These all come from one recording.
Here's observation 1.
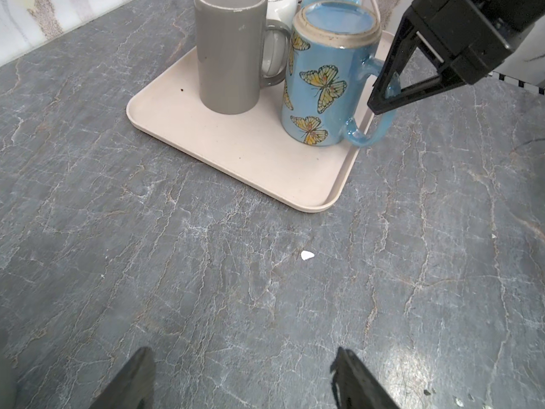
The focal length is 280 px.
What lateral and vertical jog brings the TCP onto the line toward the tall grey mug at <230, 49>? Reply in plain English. 14 mm to the left and 85 mm up to line up with the tall grey mug at <230, 49>.
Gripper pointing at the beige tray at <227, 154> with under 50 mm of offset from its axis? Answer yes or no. yes
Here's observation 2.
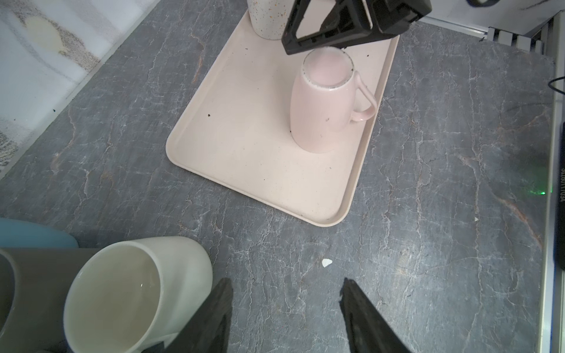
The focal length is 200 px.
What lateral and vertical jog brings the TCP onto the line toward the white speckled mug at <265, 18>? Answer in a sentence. The offset is 33 mm to the left and 155 mm up.
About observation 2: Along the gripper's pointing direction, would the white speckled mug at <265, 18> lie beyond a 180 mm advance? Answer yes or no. yes
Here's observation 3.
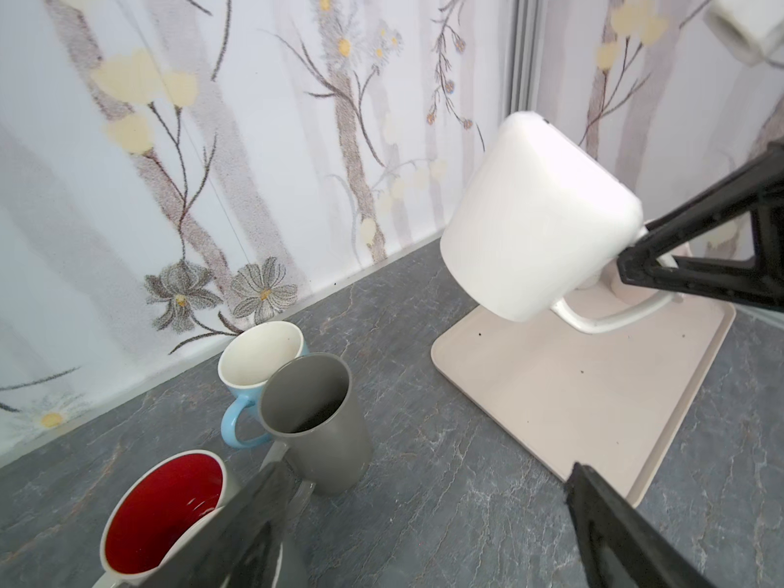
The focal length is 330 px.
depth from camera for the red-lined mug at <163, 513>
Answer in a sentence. It's roughly 279 mm from the lens.
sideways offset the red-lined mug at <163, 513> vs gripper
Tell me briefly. 225 mm to the left, approximately.
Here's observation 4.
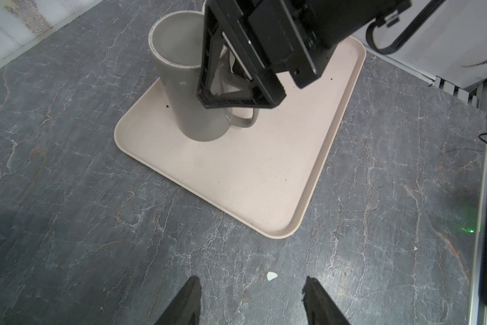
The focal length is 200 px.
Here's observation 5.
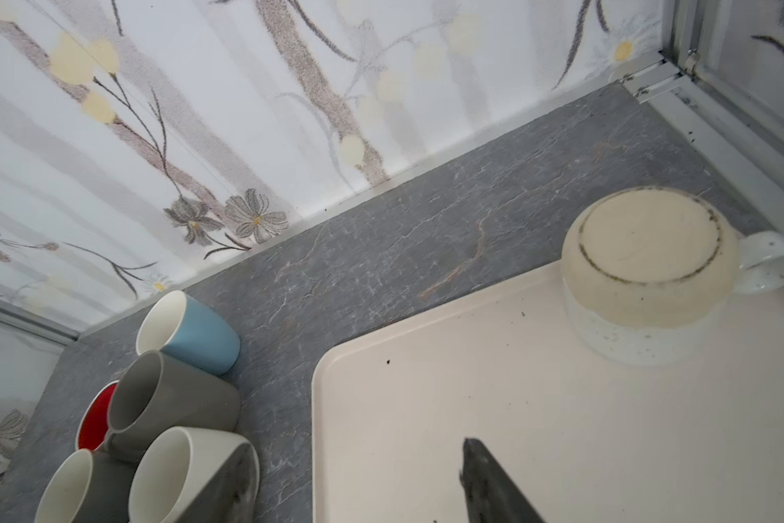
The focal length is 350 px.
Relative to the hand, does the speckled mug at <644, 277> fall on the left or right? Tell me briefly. Right, that's it.
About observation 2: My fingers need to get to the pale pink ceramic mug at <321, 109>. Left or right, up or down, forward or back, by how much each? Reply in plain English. 37 mm to the right, 51 mm up and 155 mm forward in the hand's frame.
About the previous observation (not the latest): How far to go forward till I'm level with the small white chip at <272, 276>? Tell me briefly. 94 mm forward.
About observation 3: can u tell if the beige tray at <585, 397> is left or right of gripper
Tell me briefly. Right.
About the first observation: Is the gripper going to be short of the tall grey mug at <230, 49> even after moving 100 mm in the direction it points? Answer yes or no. yes
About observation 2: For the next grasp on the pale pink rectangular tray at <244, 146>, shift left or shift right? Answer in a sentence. The answer is left.
